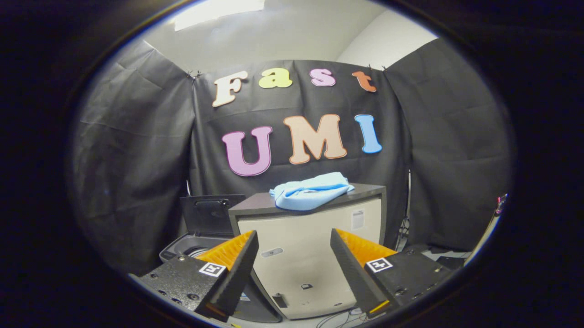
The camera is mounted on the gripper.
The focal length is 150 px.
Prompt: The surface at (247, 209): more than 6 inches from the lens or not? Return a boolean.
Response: True

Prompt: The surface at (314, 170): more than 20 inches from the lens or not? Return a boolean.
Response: True

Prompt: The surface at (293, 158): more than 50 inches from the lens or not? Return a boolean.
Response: False

